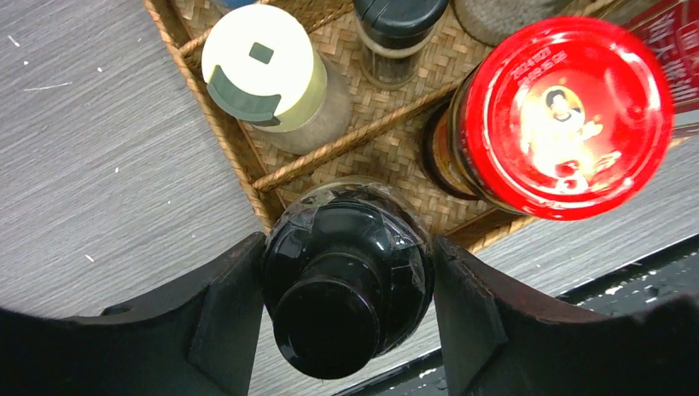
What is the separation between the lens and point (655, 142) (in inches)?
4.45

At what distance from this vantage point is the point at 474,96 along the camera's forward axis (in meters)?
0.12

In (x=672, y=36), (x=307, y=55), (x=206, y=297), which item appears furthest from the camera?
(x=307, y=55)

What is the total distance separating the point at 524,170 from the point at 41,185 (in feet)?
1.07

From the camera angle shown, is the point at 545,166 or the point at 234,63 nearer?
the point at 545,166

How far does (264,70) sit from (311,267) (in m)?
0.09

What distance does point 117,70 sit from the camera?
0.873ft

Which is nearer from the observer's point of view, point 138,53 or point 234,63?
point 234,63

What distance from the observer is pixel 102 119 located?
269 millimetres

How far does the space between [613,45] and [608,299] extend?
0.683ft

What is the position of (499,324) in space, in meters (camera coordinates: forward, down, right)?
(0.075, 0.026, 0.031)

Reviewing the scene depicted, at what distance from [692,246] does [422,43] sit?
0.789 ft

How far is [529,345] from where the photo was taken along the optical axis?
6.2cm

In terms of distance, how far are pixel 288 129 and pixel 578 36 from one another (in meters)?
0.12

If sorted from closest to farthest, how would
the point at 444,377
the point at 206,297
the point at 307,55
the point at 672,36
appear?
the point at 206,297
the point at 672,36
the point at 307,55
the point at 444,377

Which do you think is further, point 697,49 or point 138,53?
point 138,53

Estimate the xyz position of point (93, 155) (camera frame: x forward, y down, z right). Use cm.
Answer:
(27.1, -3.1, -18.8)

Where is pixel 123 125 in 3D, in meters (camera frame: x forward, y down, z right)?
(0.268, -0.053, -0.164)

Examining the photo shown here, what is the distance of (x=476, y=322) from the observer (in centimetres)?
8.9

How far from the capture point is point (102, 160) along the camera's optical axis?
27.1 centimetres

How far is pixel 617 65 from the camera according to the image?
0.11m

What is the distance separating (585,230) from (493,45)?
0.462 ft

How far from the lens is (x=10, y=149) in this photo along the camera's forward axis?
27.5cm
